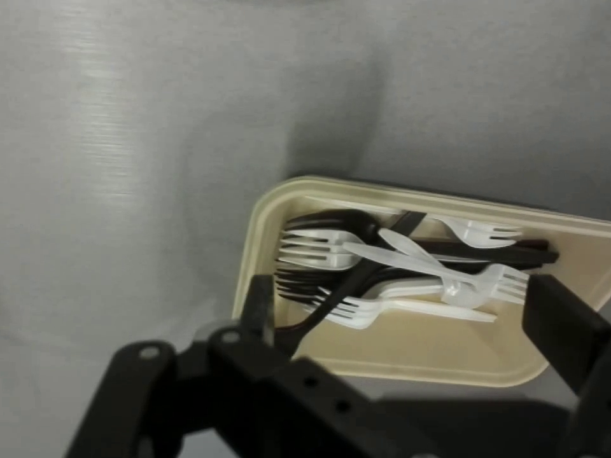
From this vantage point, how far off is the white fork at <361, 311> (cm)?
Approx. 30.3 cm.

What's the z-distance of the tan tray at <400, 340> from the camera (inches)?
Approx. 12.9 in.

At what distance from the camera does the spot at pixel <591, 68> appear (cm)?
Approx. 23.8 cm.

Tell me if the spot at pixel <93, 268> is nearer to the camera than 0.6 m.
Yes.

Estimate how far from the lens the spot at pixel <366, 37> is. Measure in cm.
Approx. 22.4 cm.

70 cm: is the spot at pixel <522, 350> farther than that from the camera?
No.

